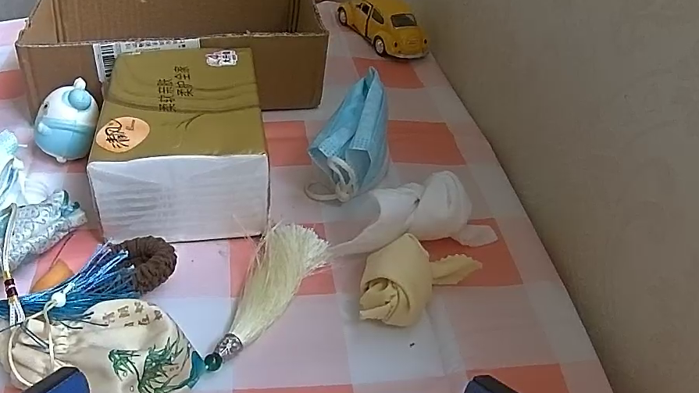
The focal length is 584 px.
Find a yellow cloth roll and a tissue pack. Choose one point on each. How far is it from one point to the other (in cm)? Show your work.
Yellow cloth roll: pixel (395, 289), depth ~ 27.6 cm
Tissue pack: pixel (177, 140), depth ~ 30.0 cm
Gap in the image plane ~ 13.3 cm
Depth gap = 30.0 - 27.6 = 2.4 cm
Total distance = sqrt(gap in the image plane**2 + depth gap**2) = sqrt(13.3**2 + 2.4**2) = 13.5 cm
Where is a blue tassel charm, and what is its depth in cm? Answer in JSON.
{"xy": [80, 280], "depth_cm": 28.3}
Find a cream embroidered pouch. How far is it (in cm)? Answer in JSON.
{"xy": [118, 354], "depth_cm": 22.9}
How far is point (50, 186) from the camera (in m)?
0.365
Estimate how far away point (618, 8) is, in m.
0.258
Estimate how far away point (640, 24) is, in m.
0.243
